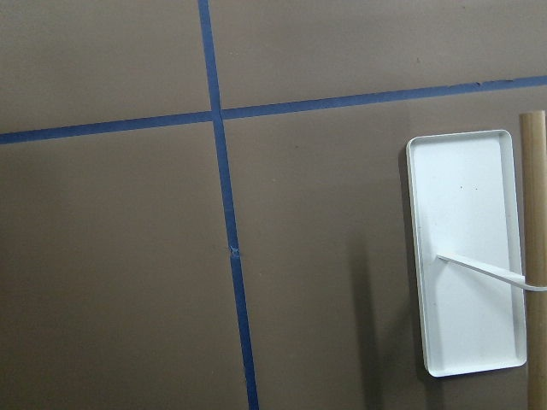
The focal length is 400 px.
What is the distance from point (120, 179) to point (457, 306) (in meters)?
0.361

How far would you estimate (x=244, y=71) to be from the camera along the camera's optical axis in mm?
389

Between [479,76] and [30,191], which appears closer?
[30,191]

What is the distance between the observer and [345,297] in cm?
40.0

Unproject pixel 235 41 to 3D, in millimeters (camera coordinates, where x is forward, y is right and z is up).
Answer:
(387, -37, 162)

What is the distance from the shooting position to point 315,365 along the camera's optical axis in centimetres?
40.0

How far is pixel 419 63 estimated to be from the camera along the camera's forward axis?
39.9cm

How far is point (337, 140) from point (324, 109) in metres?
0.033

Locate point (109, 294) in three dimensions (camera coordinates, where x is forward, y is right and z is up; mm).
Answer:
(386, -159, -84)

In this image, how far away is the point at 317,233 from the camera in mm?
397

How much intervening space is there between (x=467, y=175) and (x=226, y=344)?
0.296m

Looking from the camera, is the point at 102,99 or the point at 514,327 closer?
the point at 102,99

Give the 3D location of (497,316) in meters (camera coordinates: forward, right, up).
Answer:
(0.409, 0.231, -0.113)

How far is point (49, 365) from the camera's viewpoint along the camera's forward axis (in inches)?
15.10

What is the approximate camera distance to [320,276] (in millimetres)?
398

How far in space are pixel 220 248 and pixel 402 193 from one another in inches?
7.51

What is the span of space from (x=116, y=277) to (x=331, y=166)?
23.6cm

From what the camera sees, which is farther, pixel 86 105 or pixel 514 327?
pixel 514 327

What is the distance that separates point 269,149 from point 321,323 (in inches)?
7.13

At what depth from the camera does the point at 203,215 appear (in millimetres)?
390

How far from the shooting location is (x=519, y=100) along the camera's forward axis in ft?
1.334
